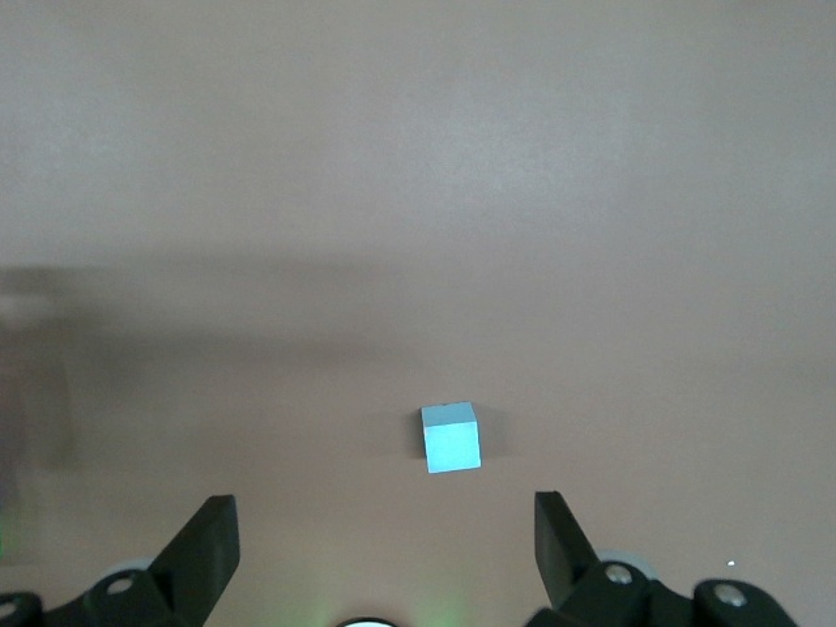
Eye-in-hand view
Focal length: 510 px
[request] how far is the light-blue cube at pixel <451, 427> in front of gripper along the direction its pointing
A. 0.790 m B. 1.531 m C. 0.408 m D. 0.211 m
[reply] C.
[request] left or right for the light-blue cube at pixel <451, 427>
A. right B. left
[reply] A.
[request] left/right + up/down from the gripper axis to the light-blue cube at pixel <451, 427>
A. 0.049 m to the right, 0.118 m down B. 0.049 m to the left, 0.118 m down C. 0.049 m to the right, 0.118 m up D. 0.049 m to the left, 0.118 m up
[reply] A.
